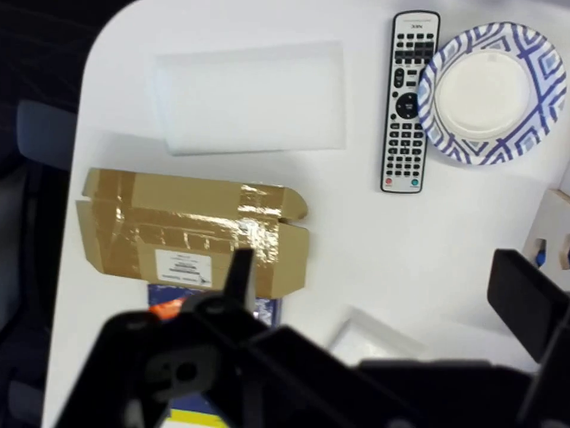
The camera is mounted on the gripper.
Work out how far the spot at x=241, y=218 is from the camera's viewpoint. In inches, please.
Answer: approximately 21.1 in
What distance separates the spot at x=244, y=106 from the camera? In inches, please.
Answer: approximately 21.6 in
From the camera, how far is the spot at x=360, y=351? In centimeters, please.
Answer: approximately 61.3 cm
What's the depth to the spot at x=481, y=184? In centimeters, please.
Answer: approximately 53.1 cm
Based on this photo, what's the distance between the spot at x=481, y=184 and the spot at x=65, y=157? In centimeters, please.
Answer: approximately 65.7 cm
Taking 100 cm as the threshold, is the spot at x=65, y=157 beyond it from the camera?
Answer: no
